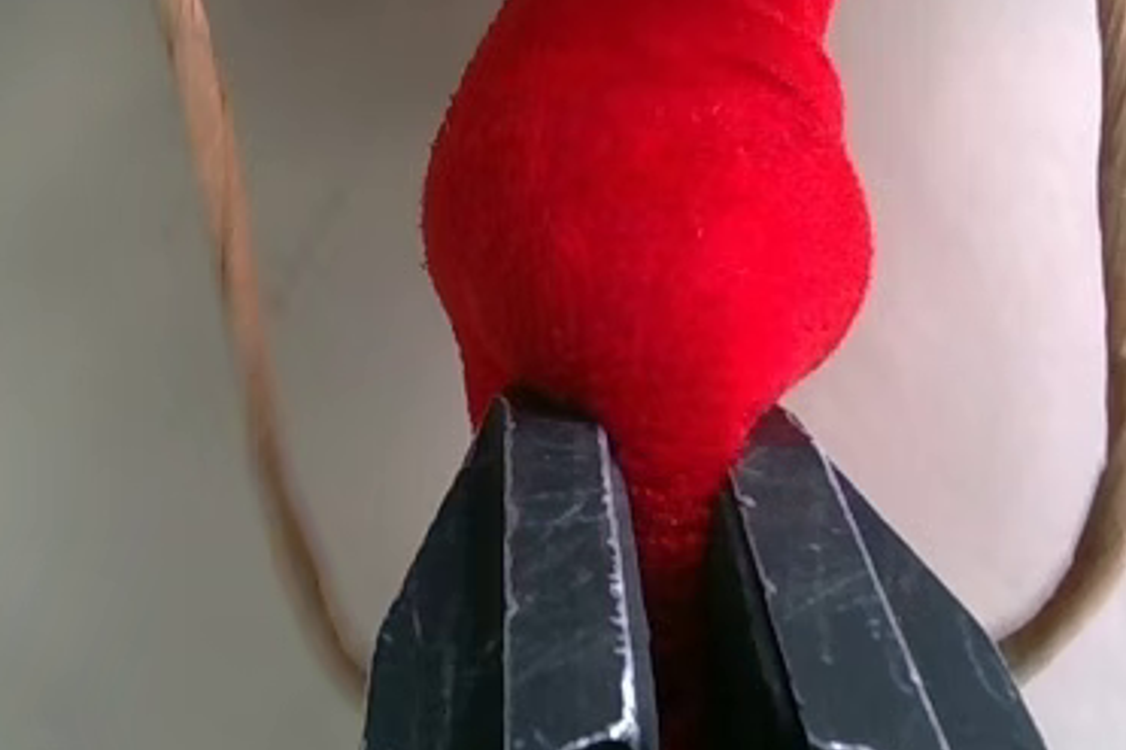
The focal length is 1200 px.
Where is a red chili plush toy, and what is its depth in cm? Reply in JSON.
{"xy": [657, 156], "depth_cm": 8.3}
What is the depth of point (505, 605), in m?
0.065
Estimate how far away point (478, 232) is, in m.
0.087
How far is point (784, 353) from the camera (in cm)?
8.3
